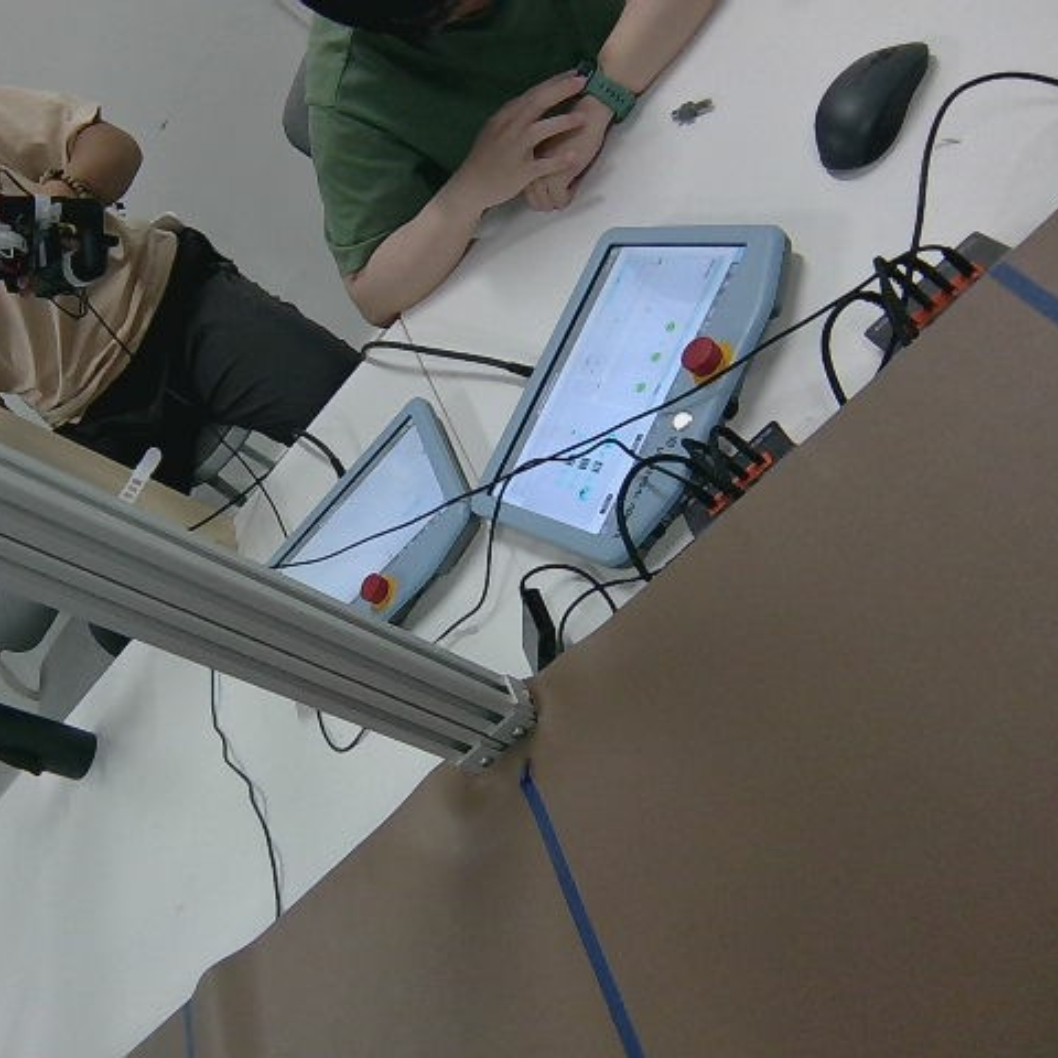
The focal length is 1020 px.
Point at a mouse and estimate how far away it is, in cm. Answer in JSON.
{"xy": [865, 104], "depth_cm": 77.4}
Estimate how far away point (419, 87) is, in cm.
113.4
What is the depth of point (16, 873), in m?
1.50
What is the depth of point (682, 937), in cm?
53.7
